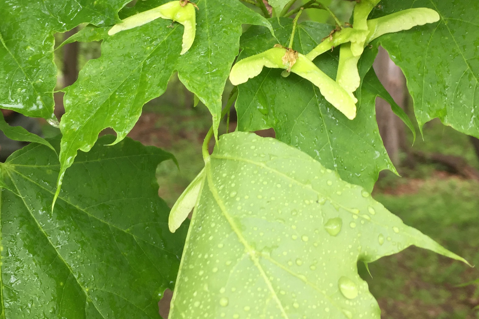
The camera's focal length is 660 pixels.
The maple seed pod at column 296, row 68 length (inches)? No need to be exact. Reply in plain English.
The span of the maple seed pod at column 296, row 68 along its longest direction is 2 inches.
What is the distance between the camera and the maple seed pod at column 296, row 68 (inches)? No need to be exact. Reply in plain English.
Relative to the camera, the maple seed pod at column 296, row 68 sits at a depth of 12 inches.
